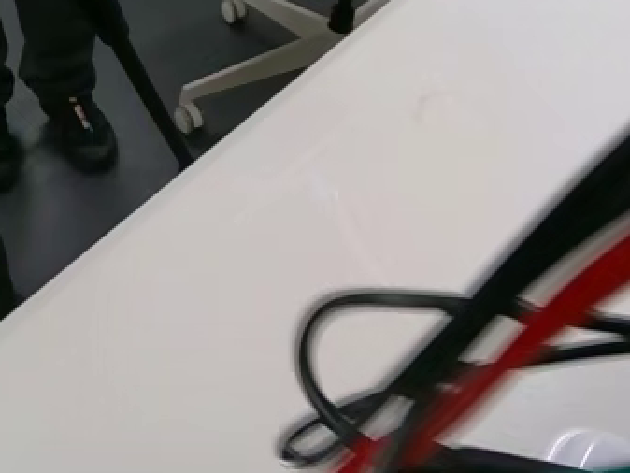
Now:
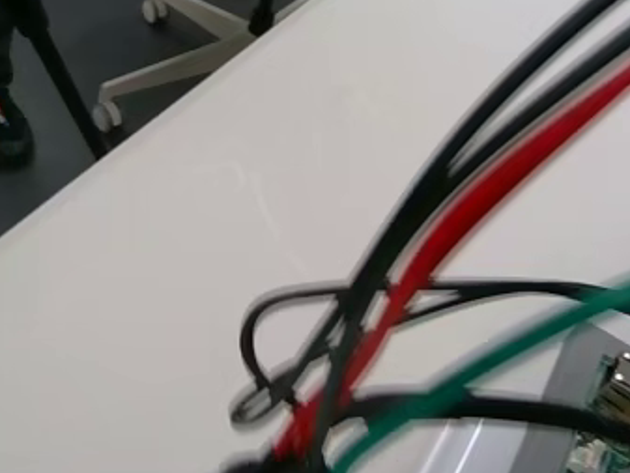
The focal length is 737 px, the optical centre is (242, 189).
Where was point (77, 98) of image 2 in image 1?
[158, 102]
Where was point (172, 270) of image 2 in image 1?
[253, 286]
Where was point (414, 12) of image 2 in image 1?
[501, 8]
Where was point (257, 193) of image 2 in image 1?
[338, 205]
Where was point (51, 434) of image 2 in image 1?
[133, 455]
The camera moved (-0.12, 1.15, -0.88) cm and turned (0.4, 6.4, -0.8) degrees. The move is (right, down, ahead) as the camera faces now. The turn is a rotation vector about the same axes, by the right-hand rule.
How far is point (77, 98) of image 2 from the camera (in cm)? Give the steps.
Match in image 1: (158, 102)
Lens distortion: small
With the camera's turn undone = (158, 102) rotated by (-0.4, -6.4, 0.8) degrees = (75, 104)
Parallax in y = 104 - 98 = 6 px, too small to triangulate
Estimated depth ≈ 115.7 cm
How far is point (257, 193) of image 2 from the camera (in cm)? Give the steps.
Match in image 1: (338, 205)
Lens distortion: small
With the camera's turn undone = (338, 205) rotated by (-0.4, -6.4, 0.8) degrees = (255, 211)
Parallax in y = 211 - 193 = 18 px
Pixels from centre = 211 - 189 = 22 px
Depth = (focal length · move down - pixels from centre · move ahead) / parallax = (737 · 1.15 - 22 · (-0.88)) / 18 = (847.55 - (-19.36)) / 18 = 866.91 / 18 = 48.2 cm
